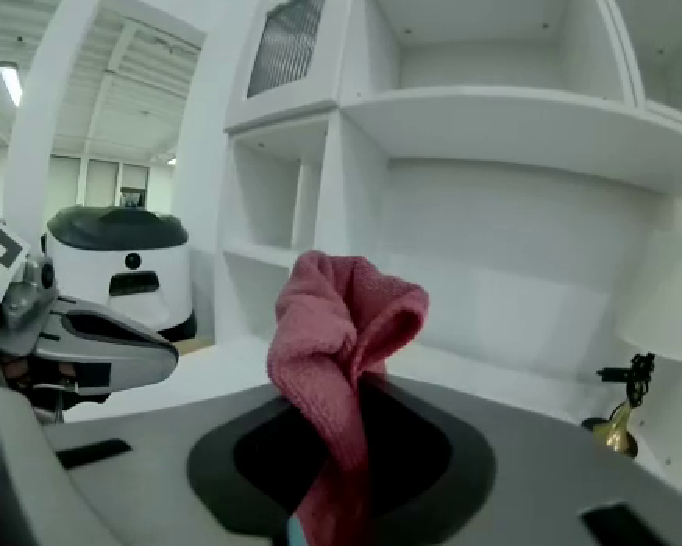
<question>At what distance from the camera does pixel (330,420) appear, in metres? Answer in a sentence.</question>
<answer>The estimated depth of pixel (330,420) from the camera is 0.076 m.</answer>
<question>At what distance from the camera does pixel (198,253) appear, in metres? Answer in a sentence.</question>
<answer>The estimated depth of pixel (198,253) from the camera is 1.122 m.</answer>
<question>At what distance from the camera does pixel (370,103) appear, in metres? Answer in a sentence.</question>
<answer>The estimated depth of pixel (370,103) from the camera is 0.292 m.</answer>
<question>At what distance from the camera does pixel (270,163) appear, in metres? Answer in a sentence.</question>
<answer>The estimated depth of pixel (270,163) from the camera is 0.556 m.</answer>
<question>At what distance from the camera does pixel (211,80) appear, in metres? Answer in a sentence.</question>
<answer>The estimated depth of pixel (211,80) from the camera is 1.028 m.</answer>
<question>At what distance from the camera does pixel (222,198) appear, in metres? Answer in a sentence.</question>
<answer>The estimated depth of pixel (222,198) from the camera is 0.480 m.</answer>
